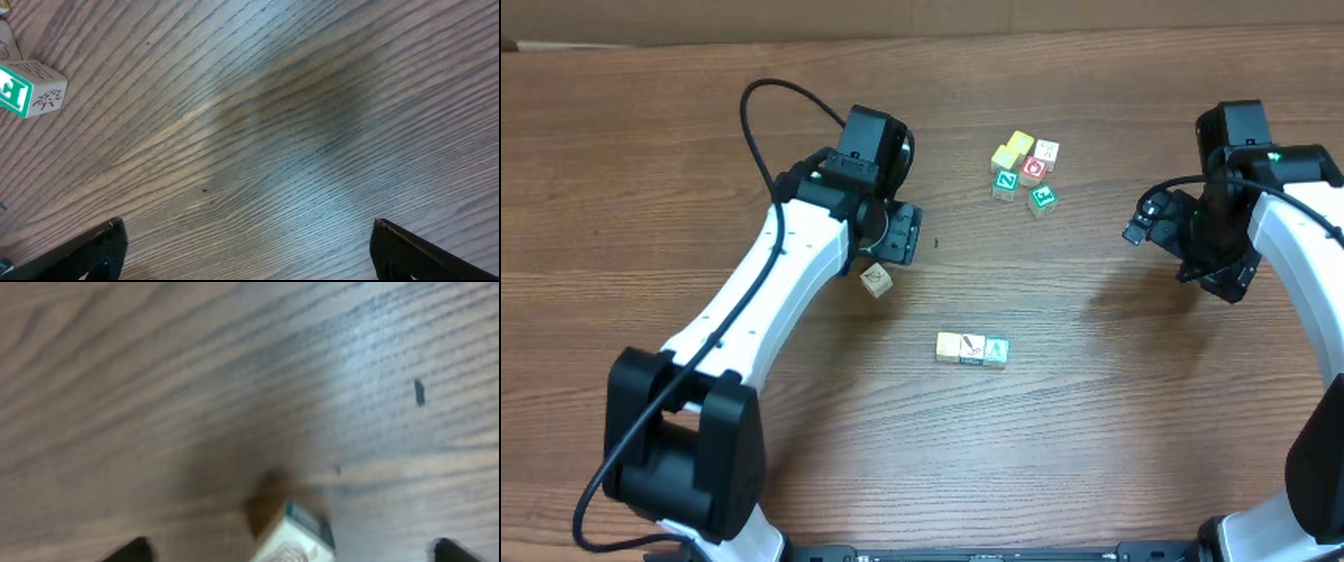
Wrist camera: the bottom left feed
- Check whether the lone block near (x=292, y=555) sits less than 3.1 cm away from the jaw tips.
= No.
